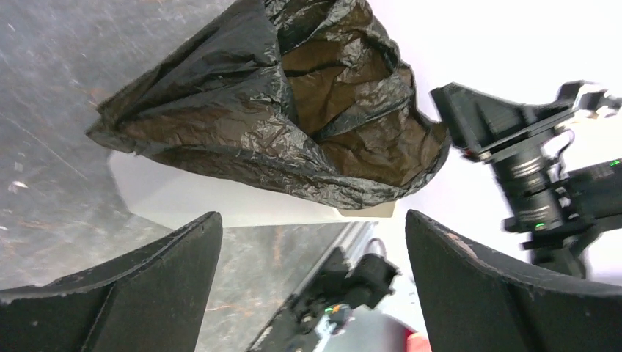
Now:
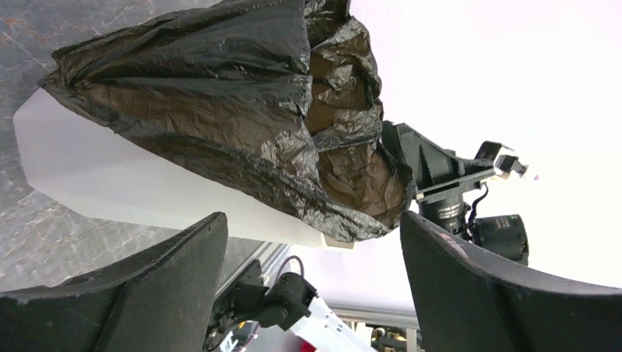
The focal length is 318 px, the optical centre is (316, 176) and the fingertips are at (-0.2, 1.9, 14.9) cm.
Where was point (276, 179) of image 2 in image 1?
[258, 164]
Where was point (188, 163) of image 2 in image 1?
[189, 167]
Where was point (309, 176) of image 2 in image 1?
[298, 154]
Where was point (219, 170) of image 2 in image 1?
[212, 166]
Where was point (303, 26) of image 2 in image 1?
[265, 22]
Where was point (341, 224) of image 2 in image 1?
[340, 192]
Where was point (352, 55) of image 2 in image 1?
[355, 29]
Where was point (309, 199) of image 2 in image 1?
[295, 175]
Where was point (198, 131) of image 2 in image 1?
[196, 139]
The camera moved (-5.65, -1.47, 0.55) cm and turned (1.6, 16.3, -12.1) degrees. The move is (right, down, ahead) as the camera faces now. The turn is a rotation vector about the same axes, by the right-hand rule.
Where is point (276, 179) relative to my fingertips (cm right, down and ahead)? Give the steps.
Match in image 1: (258, 164)
Lens distortion: small
With the camera's turn undone = (258, 164) rotated by (-1.6, -16.3, 12.1) degrees = (161, 149)
Shift in x = 161 - 276 = -115 px
Pixels from centre = 161 - 316 = -155 px
Depth = (focal length * move right - pixels from centre * move ahead) / shift = (318 * (-5.65) - (-155) * 0.55) / (-115) = (-1796.7 - (-85.25)) / (-115) = -1711.45 / (-115) = 14.9 cm
Right of the camera = (x - centre x) * depth / focal length = (276 - 316) * 14.9 / 318 = -1.9 cm
Down from the camera = (y - centre y) * depth / focal length = (179 - 176) * 14.9 / 318 = 0.1 cm
From the fingertips = (right, down, depth) - fingertips = (-1.9, 0.1, 14.9) - (-0.2, 1.9, 14.9) = (-1.7, -1.8, 0.0) cm
Is that point where the fingertips would close? maybe
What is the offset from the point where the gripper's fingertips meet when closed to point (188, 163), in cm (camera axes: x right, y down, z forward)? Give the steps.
Match in image 1: (189, 167)
Lens distortion: small
With the camera's turn undone = (189, 167) rotated by (-1.6, -16.3, 12.1) degrees = (73, 133)
Shift in x = 73 - 188 = -115 px
Pixels from centre = 73 - 316 = -243 px
Depth = (focal length * move right - pixels from centre * move ahead) / shift = (318 * (-5.65) - (-243) * 0.55) / (-115) = (-1796.7 - (-133.65)) / (-115) = -1663.05 / (-115) = 14.5 cm
Right of the camera = (x - centre x) * depth / focal length = (188 - 316) * 14.5 / 318 = -5.8 cm
Down from the camera = (y - centre y) * depth / focal length = (163 - 176) * 14.5 / 318 = -0.6 cm
From the fingertips = (right, down, depth) - fingertips = (-5.8, -0.6, 14.5) - (-0.2, 1.9, 14.9) = (-5.6, -2.5, -0.4) cm
Is that point where the fingertips would close? no
